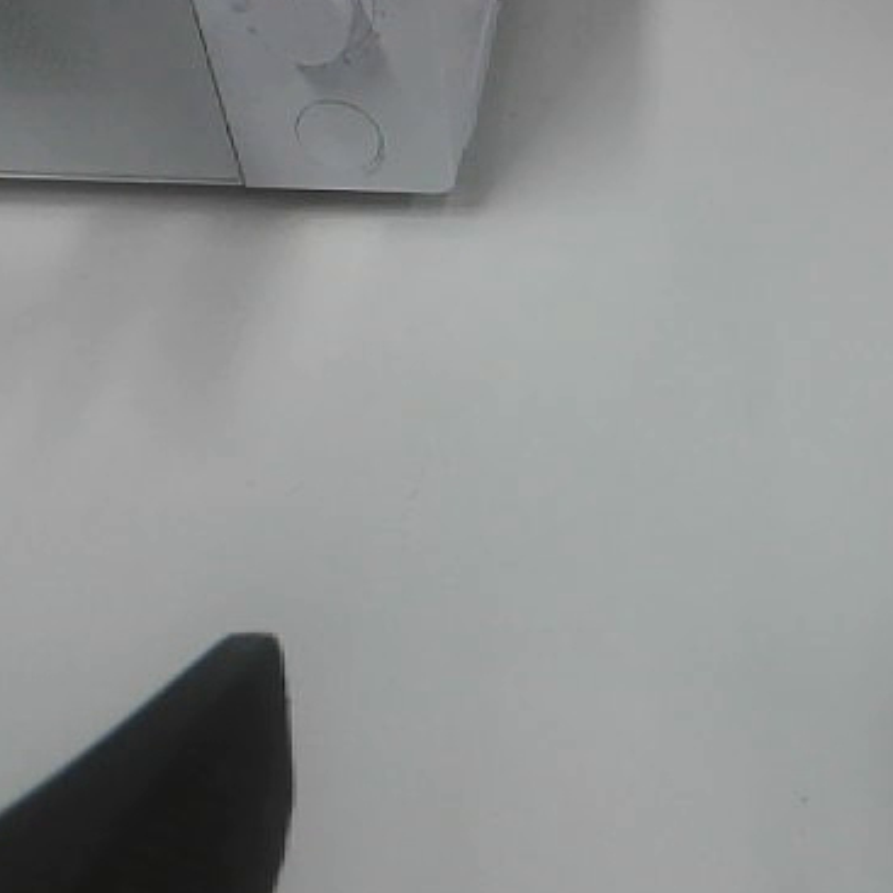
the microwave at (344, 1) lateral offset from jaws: Left 8 cm
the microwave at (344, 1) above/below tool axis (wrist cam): Up 5 cm
